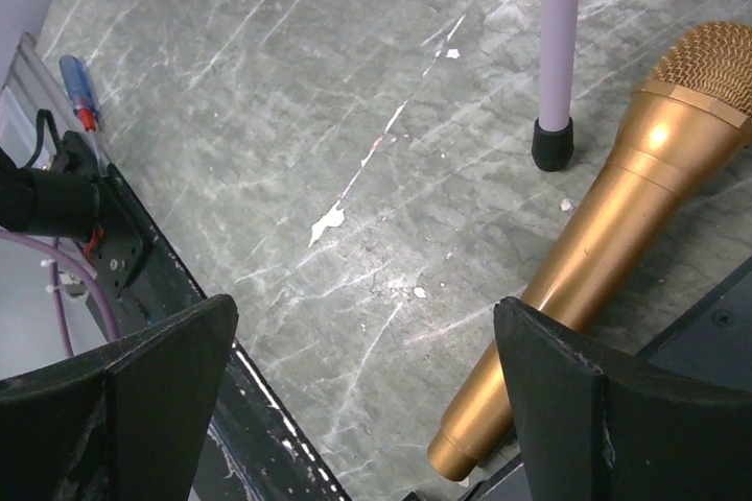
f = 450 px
> Should the TCP slide left or right to align with the microphone seen at <704, 96>?
right
> Teleop check — nudging the hand 3 centimeters forward, would it still be short of the microphone seen at <704, 96>? True or false?
true
